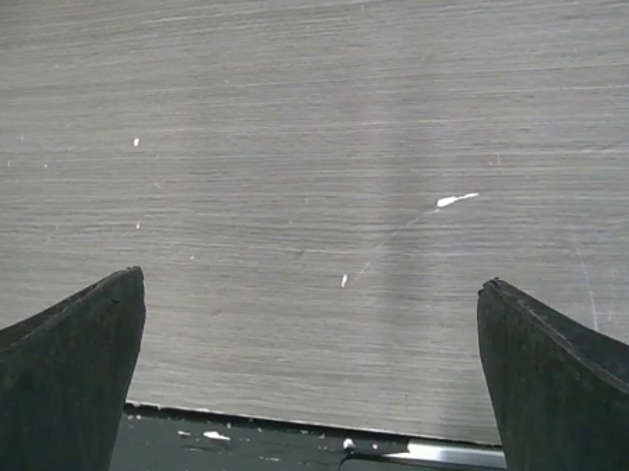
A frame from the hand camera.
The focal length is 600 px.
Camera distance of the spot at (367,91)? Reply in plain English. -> From the lens, the spot at (367,91) is about 401mm away.
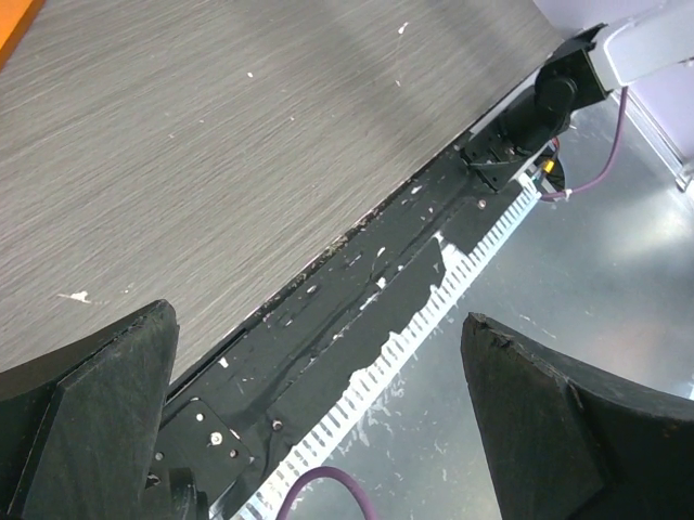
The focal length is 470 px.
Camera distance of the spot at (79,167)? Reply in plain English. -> From the lens, the spot at (79,167) is about 387mm away.
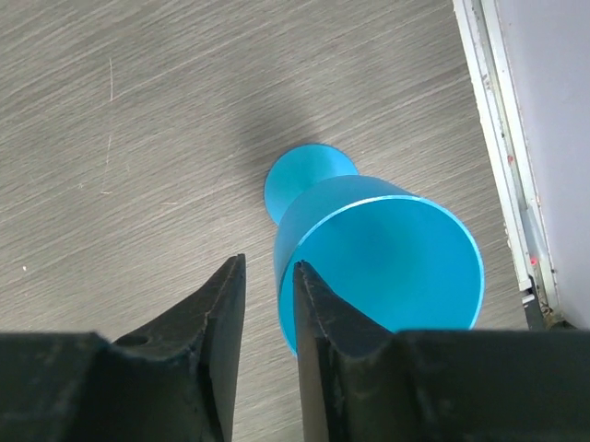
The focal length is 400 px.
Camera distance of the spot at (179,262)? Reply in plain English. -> From the lens, the spot at (179,262) is about 319mm away.
